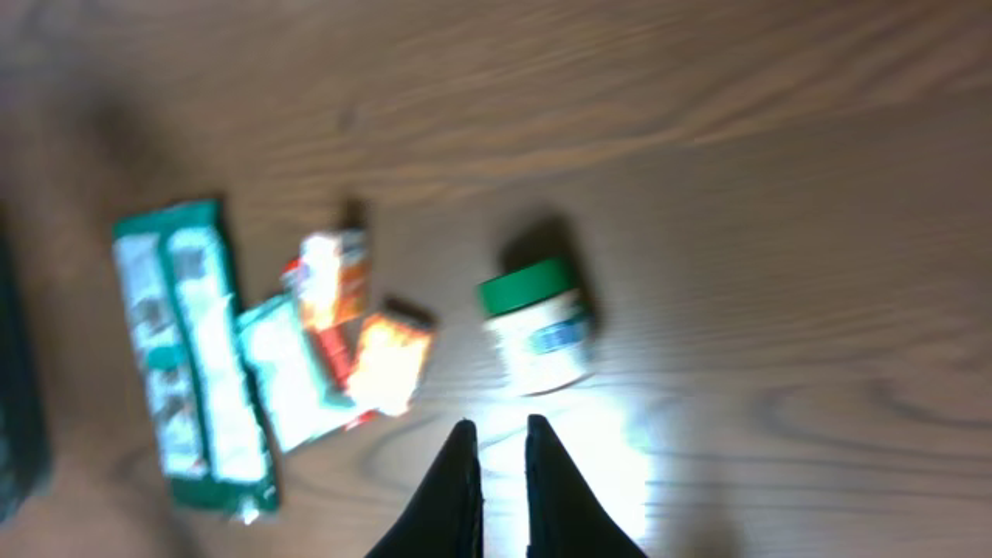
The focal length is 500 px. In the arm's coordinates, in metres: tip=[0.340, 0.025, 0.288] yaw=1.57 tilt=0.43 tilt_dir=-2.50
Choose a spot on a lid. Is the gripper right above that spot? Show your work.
Lid: at (524, 287)
Where the gripper would land: (597, 289)
Gap right in the image: about -0.044 m
Gap up in the image: about 0.006 m
Image right, in the arm's axes = (cos(yaw), sin(yaw)) = (cos(1.57), sin(1.57)) = (0.001, 1.000)
Image up, in the arm's axes = (-sin(yaw), cos(yaw)) = (-1.000, 0.001)
Move = gap right * image right + gap up * image up = -0.044 * (0.001, 1.000) + 0.006 * (-1.000, 0.001) = (-0.006, -0.044) m
Target = tip + move = (0.340, 0.025) + (-0.006, -0.044) = (0.334, -0.019) m
Distance to move = sqrt((-0.006)^2 + (-0.044)^2) = 0.044 m
Lined up (within 0.02 m)? 0.044 >= 0.02, so no
